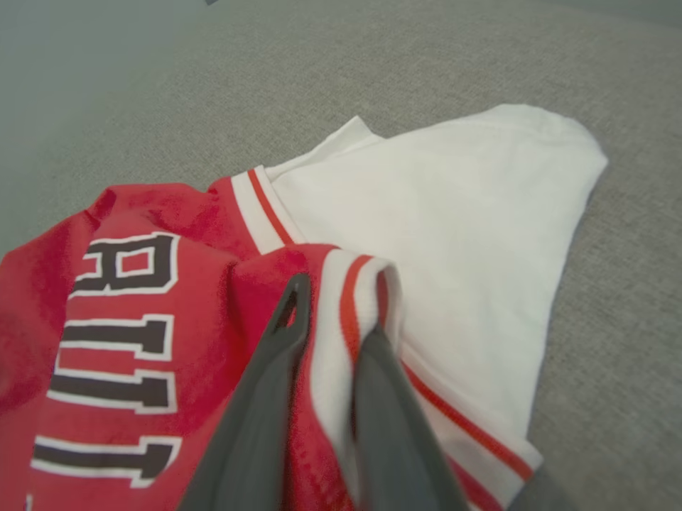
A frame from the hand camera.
Input: From where the camera is, is point <457, 21> the more distant one compared to point <678, 364>?
Output: Yes.
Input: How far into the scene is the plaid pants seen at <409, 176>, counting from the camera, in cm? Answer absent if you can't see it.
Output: absent
Input: what is distance of the garment seen at <138, 319> to the camera
Report lengths in cm. Answer absent if you can't see it.
Output: 11.9 centimetres.
